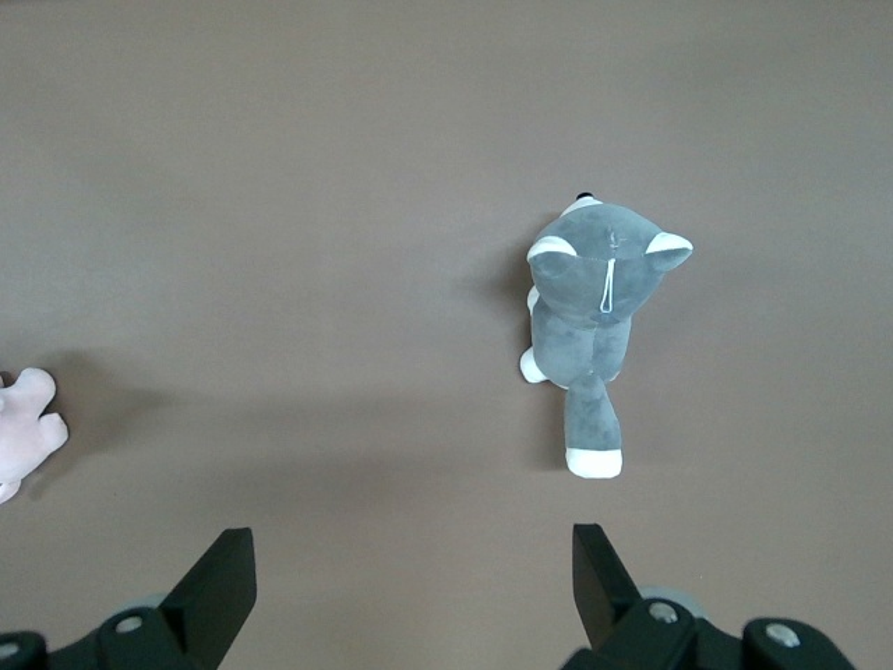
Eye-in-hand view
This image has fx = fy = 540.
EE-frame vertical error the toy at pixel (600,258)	91 millimetres up.
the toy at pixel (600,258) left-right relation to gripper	Right.
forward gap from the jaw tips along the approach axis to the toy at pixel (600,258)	301 millimetres.
